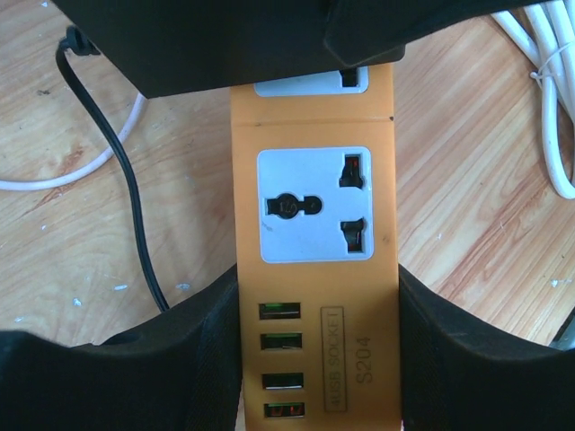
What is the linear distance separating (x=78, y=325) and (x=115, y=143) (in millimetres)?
65

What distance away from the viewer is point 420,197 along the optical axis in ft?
0.592

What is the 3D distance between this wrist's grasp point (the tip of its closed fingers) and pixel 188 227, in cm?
5.3

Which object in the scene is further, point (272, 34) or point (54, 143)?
point (54, 143)

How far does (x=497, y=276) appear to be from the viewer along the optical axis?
0.610 ft

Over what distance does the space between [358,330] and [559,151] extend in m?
0.176

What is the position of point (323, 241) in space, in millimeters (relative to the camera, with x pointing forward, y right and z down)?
(113, 11, 7)

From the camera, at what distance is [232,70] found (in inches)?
3.79

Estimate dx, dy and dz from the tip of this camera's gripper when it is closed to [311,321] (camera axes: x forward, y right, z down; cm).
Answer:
(-3.4, -0.6, 1.1)

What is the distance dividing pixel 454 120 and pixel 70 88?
169 mm

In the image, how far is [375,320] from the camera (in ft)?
0.371

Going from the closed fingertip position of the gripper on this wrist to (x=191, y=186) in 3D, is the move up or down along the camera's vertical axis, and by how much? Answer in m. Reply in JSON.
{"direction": "up", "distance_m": 0.031}

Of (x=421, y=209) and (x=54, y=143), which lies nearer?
(x=54, y=143)

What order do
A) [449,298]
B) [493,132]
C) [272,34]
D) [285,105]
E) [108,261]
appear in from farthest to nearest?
[493,132] → [449,298] → [108,261] → [285,105] → [272,34]

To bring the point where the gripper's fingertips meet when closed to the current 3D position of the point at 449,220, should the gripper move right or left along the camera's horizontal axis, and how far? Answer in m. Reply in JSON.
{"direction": "right", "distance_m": 0.066}

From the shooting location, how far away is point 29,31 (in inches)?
5.78

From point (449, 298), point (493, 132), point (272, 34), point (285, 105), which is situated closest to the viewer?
point (272, 34)

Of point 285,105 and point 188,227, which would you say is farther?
point 188,227

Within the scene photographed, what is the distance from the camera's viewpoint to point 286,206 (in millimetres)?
113

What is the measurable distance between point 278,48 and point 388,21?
0.026 meters

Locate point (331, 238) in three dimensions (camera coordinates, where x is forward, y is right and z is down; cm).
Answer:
(11.3, 1.3, 0.7)

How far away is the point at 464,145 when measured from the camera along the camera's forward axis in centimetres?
19.1

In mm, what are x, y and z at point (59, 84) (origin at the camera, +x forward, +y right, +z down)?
(147, -81, -47)

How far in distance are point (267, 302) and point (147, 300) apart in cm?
5.4

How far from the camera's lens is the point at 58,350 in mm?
44

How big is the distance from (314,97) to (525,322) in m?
0.163

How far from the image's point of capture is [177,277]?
148mm
